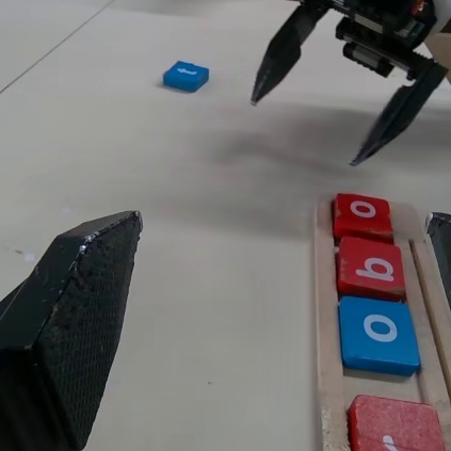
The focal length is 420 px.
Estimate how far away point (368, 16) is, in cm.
24.9
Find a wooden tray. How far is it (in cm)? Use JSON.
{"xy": [441, 384], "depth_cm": 16.8}
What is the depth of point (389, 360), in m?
0.17
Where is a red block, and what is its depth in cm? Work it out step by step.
Location: (382, 424)
Endpoints: (349, 423), (438, 423)
Apparent size = 438 - 349 = 89 px
True size ≈ 3.2 cm
Depth = focal length · true size / apparent size = 420 · 3.2 / 89 = 15.1 cm
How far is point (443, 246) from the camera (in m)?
0.10
